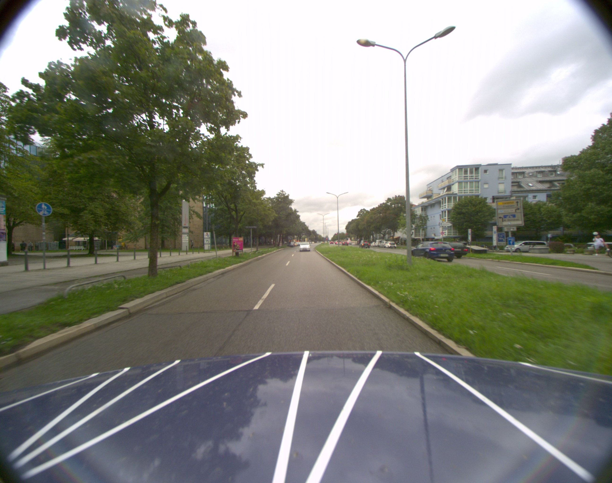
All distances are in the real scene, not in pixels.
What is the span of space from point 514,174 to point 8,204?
71.2 meters

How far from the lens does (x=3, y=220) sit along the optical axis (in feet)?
40.7

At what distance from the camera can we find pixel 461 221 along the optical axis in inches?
1568

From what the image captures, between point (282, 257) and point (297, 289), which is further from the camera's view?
point (282, 257)

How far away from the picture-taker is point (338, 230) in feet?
128

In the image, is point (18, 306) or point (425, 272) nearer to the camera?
point (18, 306)

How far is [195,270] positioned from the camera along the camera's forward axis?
11.2m

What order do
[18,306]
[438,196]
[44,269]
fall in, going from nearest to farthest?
[18,306] → [44,269] → [438,196]

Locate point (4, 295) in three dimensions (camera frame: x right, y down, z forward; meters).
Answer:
(-8.67, 1.47, 6.15)

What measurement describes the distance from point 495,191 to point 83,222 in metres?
62.9

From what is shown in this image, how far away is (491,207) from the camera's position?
38.5 meters

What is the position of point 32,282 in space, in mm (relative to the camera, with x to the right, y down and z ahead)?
(-9760, 1390, 7645)

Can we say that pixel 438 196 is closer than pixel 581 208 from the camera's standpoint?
No

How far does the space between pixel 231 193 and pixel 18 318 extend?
1464cm

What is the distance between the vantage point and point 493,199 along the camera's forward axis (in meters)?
43.0

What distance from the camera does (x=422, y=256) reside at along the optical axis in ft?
53.1

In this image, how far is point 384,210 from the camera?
57743mm

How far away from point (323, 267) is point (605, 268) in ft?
48.7

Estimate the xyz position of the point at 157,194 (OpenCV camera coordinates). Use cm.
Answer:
(-608, -199, 876)

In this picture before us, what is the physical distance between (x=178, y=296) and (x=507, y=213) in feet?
73.4

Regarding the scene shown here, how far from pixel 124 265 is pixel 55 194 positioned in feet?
55.4

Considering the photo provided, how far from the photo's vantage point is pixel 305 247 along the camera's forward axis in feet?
108

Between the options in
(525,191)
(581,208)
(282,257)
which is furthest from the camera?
(525,191)
